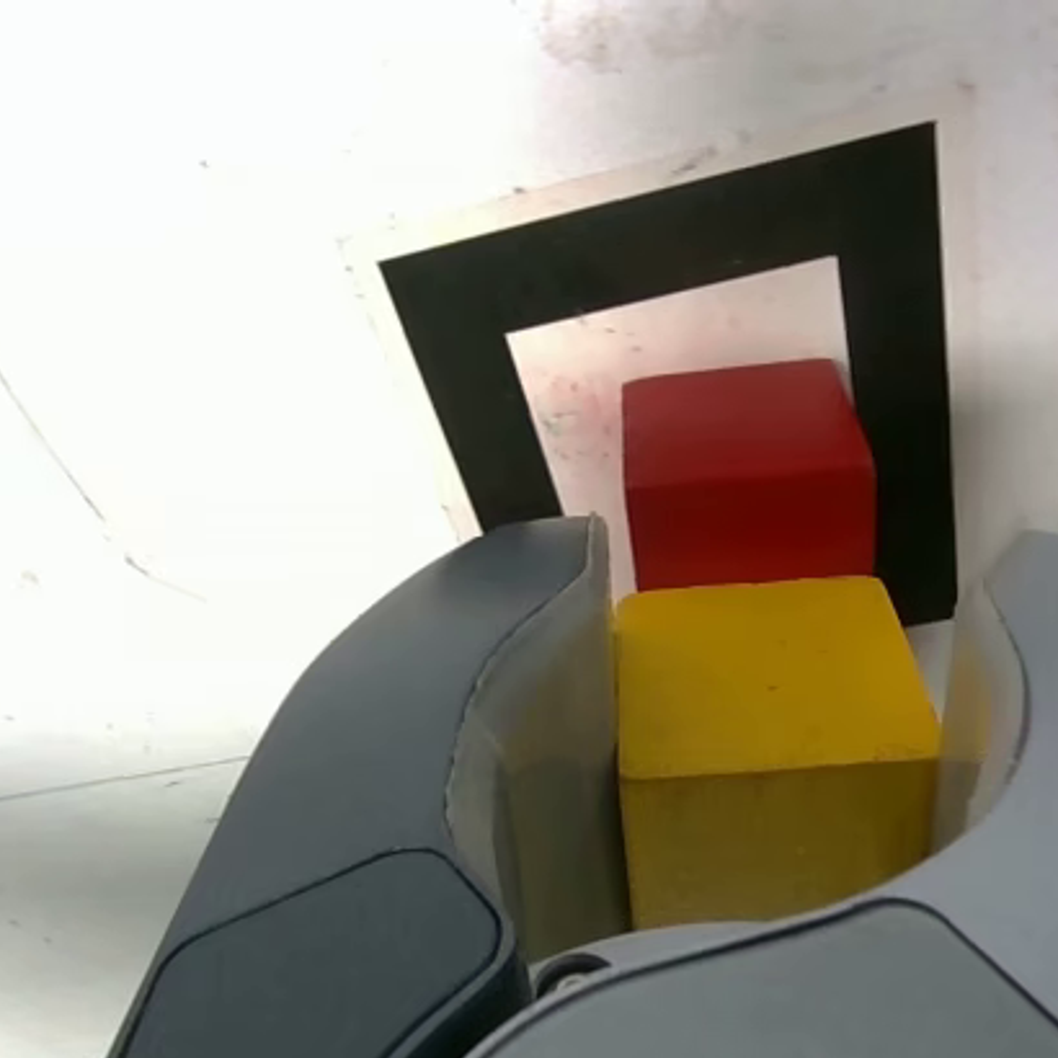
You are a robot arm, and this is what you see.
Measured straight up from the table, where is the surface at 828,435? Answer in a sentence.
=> It's 2.9 centimeters up.
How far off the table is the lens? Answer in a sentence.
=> It's 18.0 centimeters up.
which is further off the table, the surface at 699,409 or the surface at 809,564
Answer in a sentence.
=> The surface at 809,564 is higher.
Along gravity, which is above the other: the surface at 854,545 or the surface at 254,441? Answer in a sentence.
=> It's the surface at 854,545.
